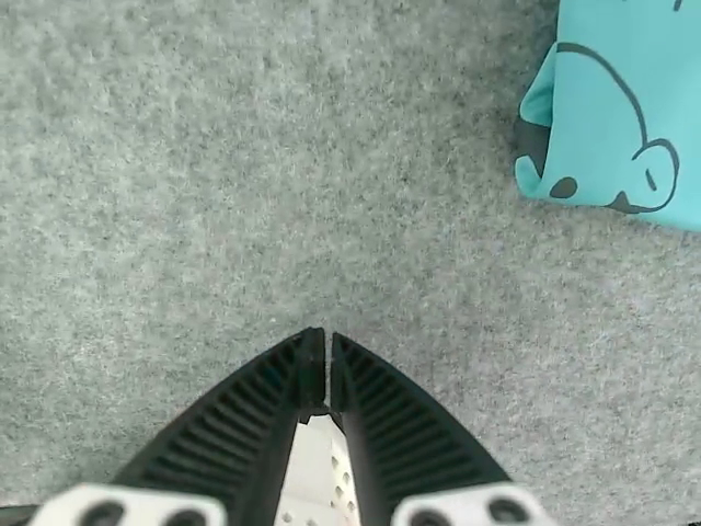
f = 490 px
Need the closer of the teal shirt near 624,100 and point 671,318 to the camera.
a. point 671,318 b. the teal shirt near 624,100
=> b
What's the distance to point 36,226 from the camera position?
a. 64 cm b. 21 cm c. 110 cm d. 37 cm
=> b
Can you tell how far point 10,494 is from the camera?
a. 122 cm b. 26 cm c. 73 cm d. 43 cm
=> b
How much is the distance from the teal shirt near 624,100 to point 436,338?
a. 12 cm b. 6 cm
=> a
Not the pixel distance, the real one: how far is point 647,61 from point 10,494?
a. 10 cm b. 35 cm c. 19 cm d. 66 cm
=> b
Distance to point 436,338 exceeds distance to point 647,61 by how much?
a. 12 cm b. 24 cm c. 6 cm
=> c
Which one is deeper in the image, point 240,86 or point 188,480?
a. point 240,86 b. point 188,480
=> a
